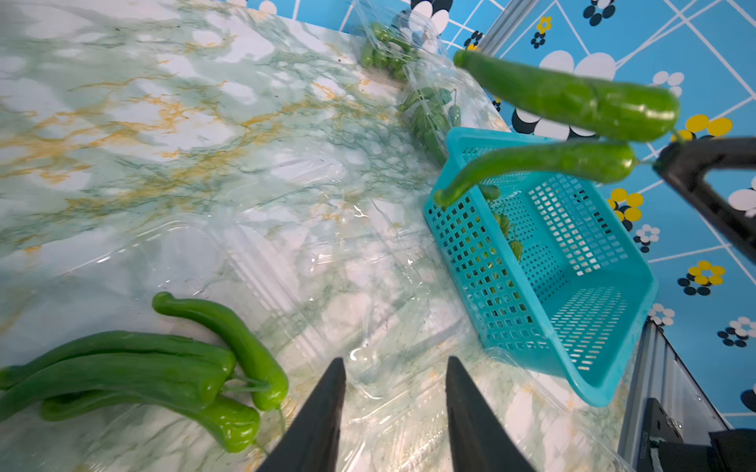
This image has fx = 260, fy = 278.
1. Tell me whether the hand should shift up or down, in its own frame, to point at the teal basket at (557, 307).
down
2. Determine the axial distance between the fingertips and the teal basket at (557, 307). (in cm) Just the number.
24.3
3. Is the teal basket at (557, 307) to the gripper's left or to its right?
right
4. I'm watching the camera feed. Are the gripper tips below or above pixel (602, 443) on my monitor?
above
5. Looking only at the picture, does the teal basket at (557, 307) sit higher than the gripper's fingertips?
yes
